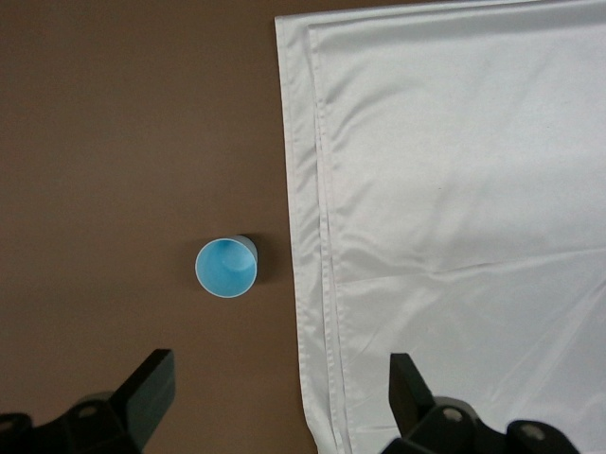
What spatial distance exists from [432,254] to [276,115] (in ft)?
0.984

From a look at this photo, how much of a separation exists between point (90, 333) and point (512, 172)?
0.669 metres

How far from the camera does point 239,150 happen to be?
1.690ft

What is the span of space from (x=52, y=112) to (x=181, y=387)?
0.445 metres

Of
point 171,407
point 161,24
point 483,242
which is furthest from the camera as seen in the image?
point 171,407

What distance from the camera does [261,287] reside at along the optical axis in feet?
1.796

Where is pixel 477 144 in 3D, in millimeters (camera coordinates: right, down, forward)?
(241, -122, 512)

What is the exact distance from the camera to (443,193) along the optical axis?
0.523m

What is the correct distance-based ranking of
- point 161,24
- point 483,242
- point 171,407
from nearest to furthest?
point 161,24 < point 483,242 < point 171,407

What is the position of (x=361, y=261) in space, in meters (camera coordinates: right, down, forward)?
(0.081, 0.045, 0.538)

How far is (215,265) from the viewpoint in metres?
0.521

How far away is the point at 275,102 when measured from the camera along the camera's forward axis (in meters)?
0.504

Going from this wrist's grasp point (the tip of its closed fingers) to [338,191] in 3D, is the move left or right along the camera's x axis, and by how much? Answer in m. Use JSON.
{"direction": "right", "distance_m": 0.056}

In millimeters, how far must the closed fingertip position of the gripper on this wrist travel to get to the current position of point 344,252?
378

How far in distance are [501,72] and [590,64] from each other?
0.120 m

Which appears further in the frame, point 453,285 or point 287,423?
point 287,423

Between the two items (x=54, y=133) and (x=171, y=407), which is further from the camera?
(x=171, y=407)

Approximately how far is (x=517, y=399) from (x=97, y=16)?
0.830 metres

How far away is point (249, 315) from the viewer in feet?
1.818

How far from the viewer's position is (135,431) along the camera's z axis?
4.69 inches

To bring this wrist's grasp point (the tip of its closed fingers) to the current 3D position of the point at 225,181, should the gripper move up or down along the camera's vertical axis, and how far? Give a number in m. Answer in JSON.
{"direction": "up", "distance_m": 0.133}

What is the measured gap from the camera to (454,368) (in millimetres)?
566

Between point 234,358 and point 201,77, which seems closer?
point 201,77

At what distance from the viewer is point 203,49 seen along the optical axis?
493mm

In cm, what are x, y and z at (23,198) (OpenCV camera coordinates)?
(-40.7, -4.8, 52.3)

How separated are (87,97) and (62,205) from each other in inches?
6.21

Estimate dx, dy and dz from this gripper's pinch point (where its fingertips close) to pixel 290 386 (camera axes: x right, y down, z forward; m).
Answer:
(-0.014, 0.180, 0.407)
